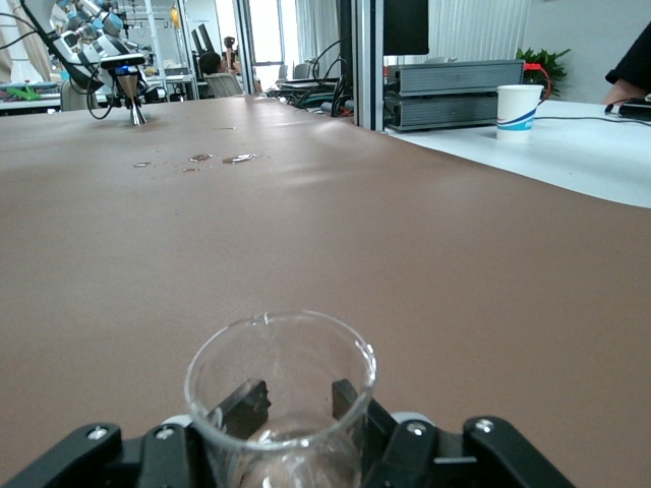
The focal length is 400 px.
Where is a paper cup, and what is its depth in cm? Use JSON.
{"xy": [517, 107], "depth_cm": 62.8}
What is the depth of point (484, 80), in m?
0.757
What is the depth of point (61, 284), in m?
0.270
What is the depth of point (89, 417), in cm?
16.4
